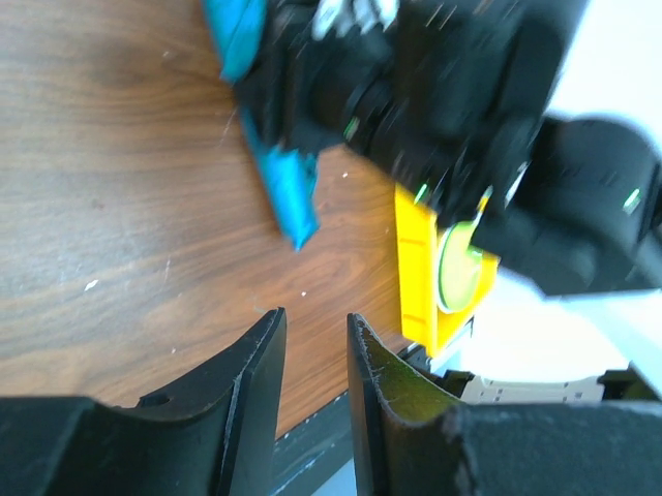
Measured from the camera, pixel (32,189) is 24 cm away.
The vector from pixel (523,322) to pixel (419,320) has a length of 32 cm.
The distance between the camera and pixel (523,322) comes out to 79 cm.
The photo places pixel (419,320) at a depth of 59 cm.
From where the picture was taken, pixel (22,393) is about 25 cm away.
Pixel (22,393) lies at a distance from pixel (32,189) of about 13 cm.
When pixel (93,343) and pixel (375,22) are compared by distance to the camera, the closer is pixel (375,22).
